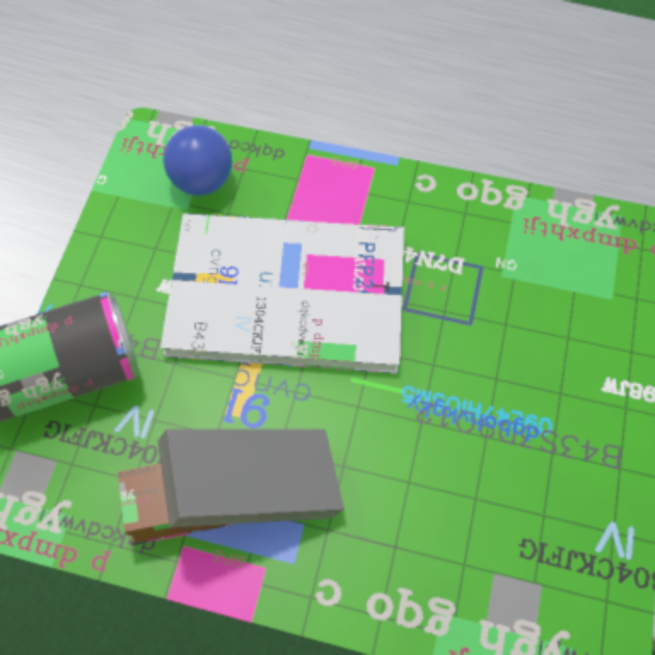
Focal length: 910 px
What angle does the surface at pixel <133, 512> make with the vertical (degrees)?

90

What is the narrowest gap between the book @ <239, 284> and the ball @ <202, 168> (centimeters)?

1.8

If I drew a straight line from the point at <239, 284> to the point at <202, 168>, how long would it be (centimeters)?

9.9

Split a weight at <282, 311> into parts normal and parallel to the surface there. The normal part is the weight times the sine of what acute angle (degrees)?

90

